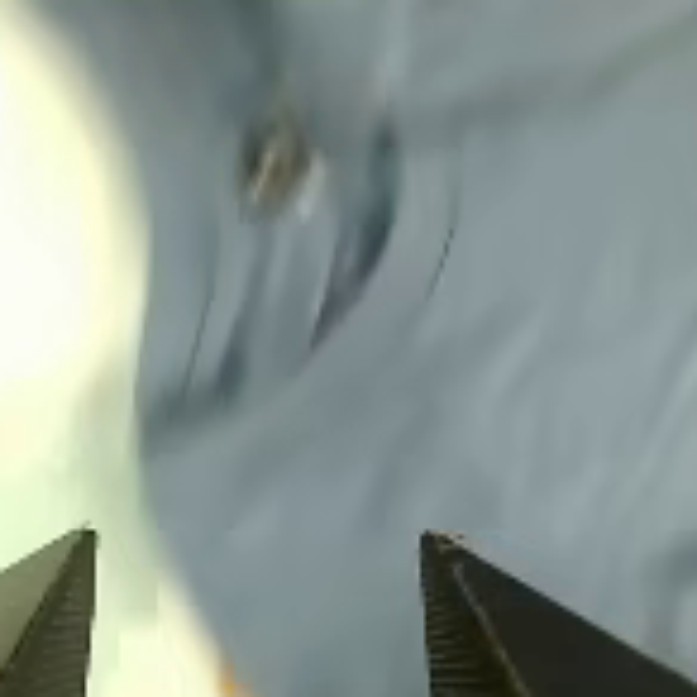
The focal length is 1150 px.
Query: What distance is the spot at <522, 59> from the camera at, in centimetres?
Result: 34.1 centimeters
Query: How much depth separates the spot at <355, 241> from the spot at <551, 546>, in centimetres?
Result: 10.6 centimeters
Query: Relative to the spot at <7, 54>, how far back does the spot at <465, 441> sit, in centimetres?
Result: 12.9 centimeters
